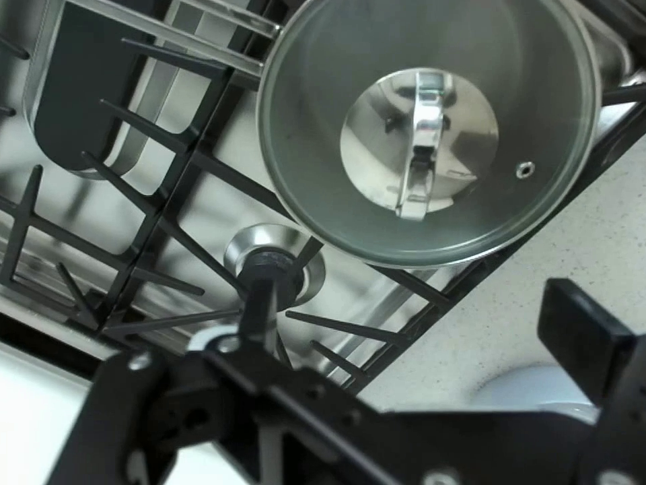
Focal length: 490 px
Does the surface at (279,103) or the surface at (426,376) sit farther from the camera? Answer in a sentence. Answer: I think the surface at (426,376).
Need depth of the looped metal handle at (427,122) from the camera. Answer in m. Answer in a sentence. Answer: It's roughly 0.264 m from the lens.
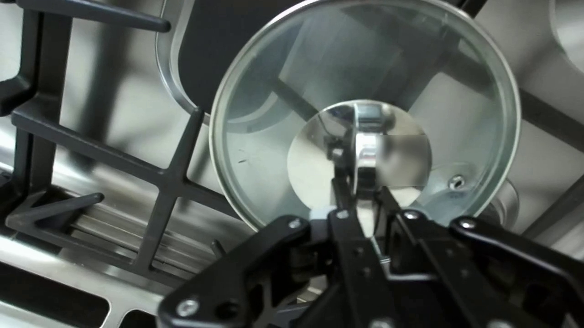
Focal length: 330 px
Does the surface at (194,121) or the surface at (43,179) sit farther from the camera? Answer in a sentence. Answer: I think the surface at (43,179).
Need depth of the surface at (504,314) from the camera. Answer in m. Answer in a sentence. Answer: It's roughly 0.072 m from the lens.
